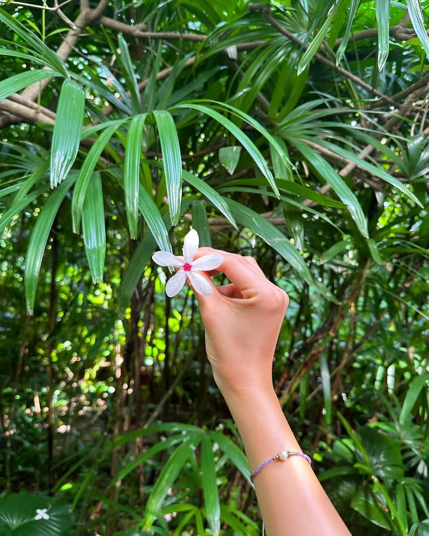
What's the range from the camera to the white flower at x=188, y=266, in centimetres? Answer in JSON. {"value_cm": 48.8}
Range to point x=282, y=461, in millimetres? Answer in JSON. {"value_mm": 470}
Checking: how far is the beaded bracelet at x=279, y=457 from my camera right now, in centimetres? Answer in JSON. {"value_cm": 47.1}
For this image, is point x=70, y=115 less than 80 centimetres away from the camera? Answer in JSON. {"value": true}
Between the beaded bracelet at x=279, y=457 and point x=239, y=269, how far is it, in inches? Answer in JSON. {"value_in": 7.2}
